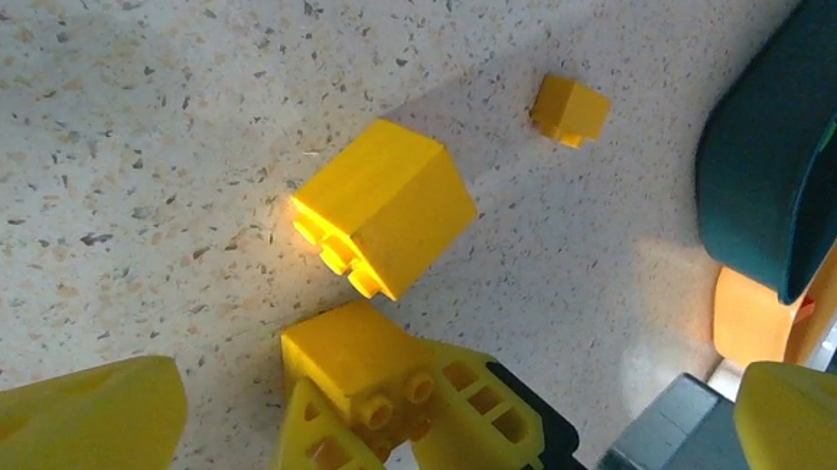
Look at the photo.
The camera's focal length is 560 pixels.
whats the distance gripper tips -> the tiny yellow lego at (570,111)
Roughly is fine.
Estimated at 0.15 m.
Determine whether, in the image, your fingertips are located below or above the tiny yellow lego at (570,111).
The fingertips appear below the tiny yellow lego at (570,111) in the image.
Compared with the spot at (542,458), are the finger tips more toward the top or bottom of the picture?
The finger tips are nearer the top of the picture than the spot at (542,458).
